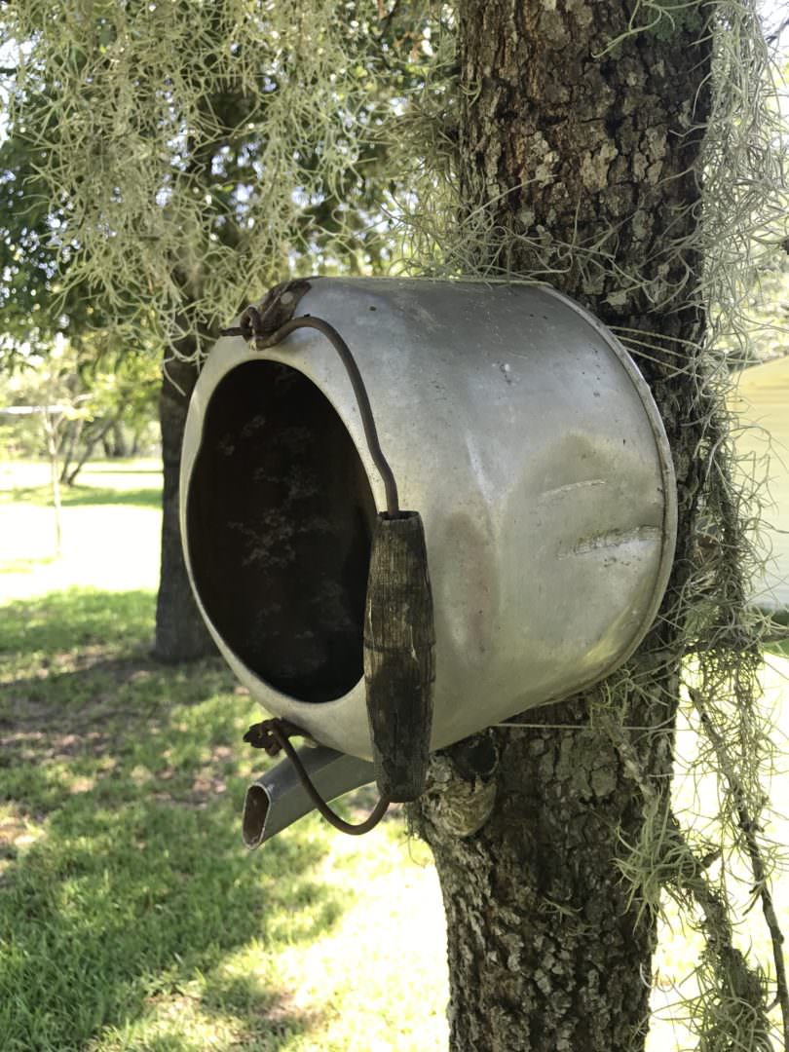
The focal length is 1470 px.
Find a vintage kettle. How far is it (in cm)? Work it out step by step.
Position in the image: (475, 522)
Endpoints: (244, 833), (568, 299)
Apparent size = √((568 − 244)² + (833 − 299)²) = 625 px
Actual size ≈ 26.8 cm
Depth = focal length × actual size ÷ apparent size = 1470 × 26.8 ÷ 625 = 63.0 cm
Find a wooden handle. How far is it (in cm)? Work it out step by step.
Position in the image: (399, 657)
Endpoints: (399, 800), (402, 513)
Apparent size = √((402 − 399)² + (800 − 513)²) = 287 px
Actual size ≈ 11.1 cm
Depth = focal length × actual size ÷ apparent size = 1470 × 11.1 ÷ 287 = 56.9 cm
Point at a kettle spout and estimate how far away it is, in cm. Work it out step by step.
Position in the image: (290, 793)
Endpoints: (241, 825), (357, 758)
Apparent size = √((357 − 241)² + (825 − 758)²) = 134 px
Actual size ≈ 6.2 cm
Depth = focal length × actual size ÷ apparent size = 1470 × 6.2 ÷ 134 = 68.0 cm
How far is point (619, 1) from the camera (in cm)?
68.0
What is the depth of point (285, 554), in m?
0.747
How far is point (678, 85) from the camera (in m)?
0.689
